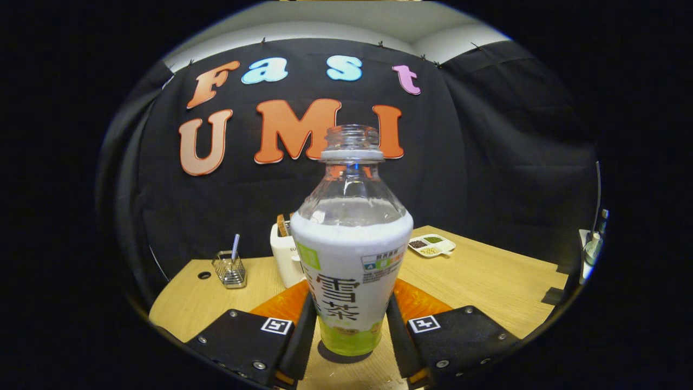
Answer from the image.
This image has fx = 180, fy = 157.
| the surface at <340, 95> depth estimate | 0.686 m. |
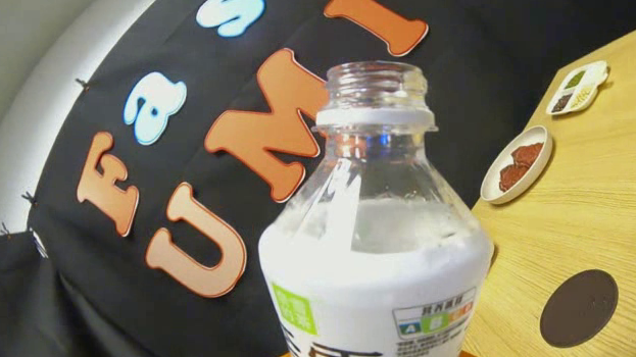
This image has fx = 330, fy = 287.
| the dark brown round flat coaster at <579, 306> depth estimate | 0.238 m. |
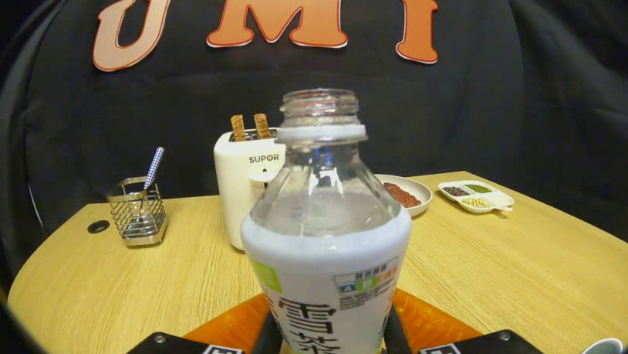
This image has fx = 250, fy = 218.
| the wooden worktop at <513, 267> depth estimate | 0.248 m. |
